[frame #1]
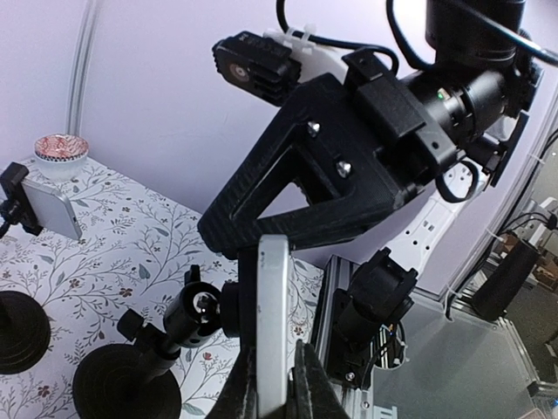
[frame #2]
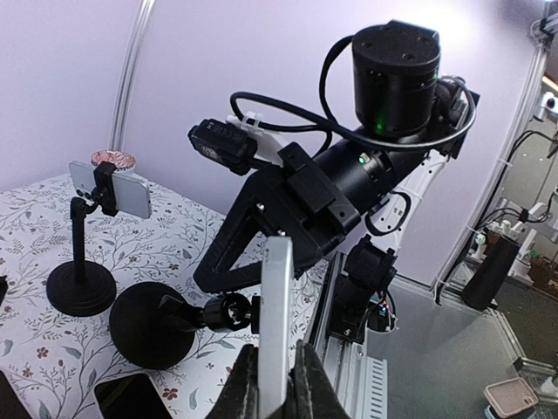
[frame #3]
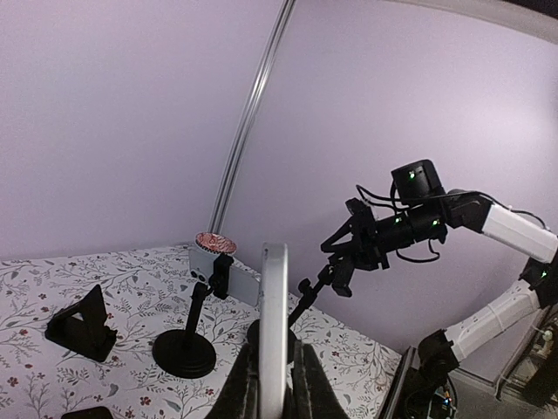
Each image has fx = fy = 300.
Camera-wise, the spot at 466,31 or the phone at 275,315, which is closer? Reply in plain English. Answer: The phone at 275,315 is nearer the lens.
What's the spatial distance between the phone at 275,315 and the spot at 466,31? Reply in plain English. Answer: It's about 34.8 inches.
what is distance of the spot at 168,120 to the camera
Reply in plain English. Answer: 28.5 inches.
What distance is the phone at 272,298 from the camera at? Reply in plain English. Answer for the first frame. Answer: About 2.8 inches from the camera.
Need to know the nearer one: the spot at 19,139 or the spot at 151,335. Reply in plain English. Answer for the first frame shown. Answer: The spot at 151,335 sits closer.
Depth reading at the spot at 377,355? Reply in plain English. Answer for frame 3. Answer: Looks like 24.6 inches.
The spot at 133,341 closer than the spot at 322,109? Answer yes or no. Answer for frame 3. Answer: Yes.
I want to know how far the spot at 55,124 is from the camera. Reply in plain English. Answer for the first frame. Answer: About 23.2 inches.
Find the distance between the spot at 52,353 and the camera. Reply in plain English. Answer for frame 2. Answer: That's 10.2 inches.
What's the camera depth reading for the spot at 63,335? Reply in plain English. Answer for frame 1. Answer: Somewhere near 10.3 inches.
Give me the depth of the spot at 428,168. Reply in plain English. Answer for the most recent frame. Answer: Depth: 16.6 inches.
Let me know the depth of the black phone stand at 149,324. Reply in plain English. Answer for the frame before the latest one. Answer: 12.6 inches from the camera.
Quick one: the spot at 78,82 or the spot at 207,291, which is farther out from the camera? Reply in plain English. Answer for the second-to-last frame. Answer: That's the spot at 78,82.
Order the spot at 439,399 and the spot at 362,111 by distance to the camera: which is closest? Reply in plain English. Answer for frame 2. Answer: The spot at 362,111 is the nearer one.
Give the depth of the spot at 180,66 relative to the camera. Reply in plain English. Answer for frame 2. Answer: The depth is 28.3 inches.
